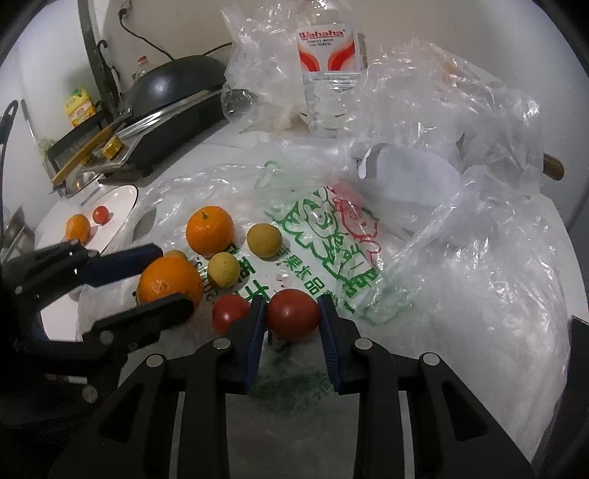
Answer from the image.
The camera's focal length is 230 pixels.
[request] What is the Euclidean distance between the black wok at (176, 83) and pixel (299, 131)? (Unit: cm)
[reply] Best guess: 29.6 cm.
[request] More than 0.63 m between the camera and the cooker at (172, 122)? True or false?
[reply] false
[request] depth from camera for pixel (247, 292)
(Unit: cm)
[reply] Approximately 15.2 cm.
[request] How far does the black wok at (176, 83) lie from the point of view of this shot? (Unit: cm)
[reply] That's 34.2 cm.
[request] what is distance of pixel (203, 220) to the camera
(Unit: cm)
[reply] Maybe 16.1 cm.
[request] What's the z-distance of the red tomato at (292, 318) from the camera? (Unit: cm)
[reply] Close to 10.5 cm.
